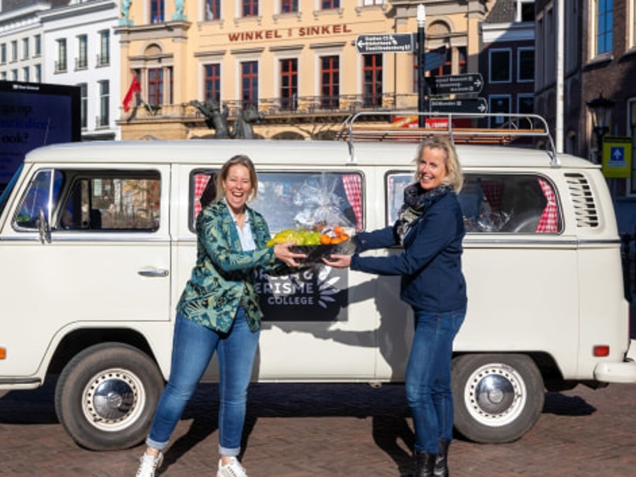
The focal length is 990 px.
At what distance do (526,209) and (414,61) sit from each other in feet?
153

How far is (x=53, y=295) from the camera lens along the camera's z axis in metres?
6.38

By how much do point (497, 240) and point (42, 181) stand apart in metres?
3.02

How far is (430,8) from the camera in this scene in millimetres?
52122

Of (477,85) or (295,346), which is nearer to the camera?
(295,346)

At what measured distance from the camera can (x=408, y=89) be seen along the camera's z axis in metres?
52.3

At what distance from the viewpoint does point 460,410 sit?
6661 mm

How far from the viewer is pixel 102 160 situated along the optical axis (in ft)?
21.5

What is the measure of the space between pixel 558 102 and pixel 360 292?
18284 millimetres

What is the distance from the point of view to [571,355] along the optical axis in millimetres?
6621

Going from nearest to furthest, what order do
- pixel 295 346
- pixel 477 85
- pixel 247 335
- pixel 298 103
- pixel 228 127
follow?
pixel 247 335 → pixel 295 346 → pixel 477 85 → pixel 228 127 → pixel 298 103

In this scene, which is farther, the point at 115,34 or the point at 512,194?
the point at 115,34

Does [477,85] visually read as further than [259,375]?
Yes

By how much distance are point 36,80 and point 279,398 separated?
220 ft

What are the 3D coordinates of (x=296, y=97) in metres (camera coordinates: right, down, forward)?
(-1.19, -7.96, 55.90)

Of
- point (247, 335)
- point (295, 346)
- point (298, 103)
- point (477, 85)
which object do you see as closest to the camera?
point (247, 335)

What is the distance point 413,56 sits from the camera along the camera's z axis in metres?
51.5

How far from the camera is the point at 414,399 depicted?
18.3 feet

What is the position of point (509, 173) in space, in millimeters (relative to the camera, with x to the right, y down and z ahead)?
(1284, -437, 6670)

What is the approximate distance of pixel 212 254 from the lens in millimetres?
5247

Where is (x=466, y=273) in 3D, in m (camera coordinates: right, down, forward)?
(0.98, 0.24, 6.57)

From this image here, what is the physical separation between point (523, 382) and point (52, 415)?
3.65m

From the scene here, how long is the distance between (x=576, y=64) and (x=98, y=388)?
90.6ft
